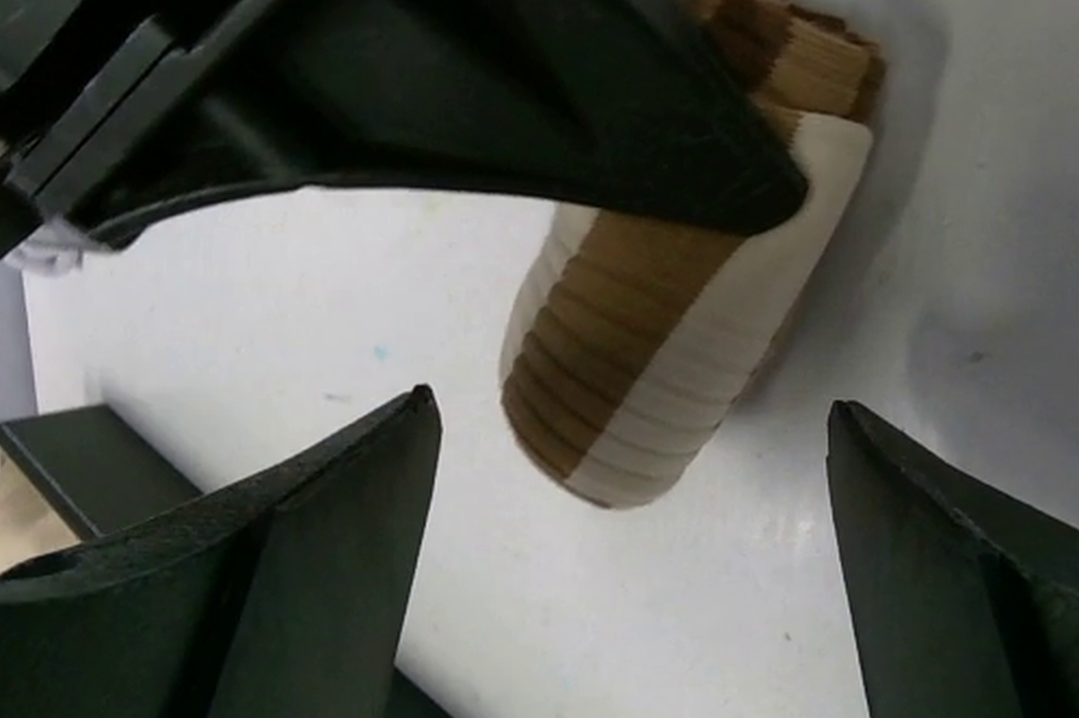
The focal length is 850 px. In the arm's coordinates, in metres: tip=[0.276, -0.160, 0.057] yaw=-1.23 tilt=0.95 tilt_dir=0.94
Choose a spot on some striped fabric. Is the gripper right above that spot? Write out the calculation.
Striped fabric: at (647, 321)
Going straight down, the gripper lands at: (631, 417)
Error right in the image ≈ 0.004 m
Error up in the image ≈ 0.018 m
Image right, in the arm's axes = (cos(yaw), sin(yaw)) = (cos(-1.23), sin(-1.23)) = (0.334, -0.942)
Image up, in the arm's axes = (-sin(yaw), cos(yaw)) = (0.942, 0.334)
Move = error right × image right + error up × image up = 0.004 × (0.334, -0.942) + 0.018 × (0.942, 0.334) = (0.018, 0.002) m
Goal = tip + move = (0.276, -0.160) + (0.018, 0.002) = (0.294, -0.158) m
Distance to move = √(0.018² + 0.002²) = 0.018 m
Lined up (within 0.02 m)? 0.018 < 0.02, so yes
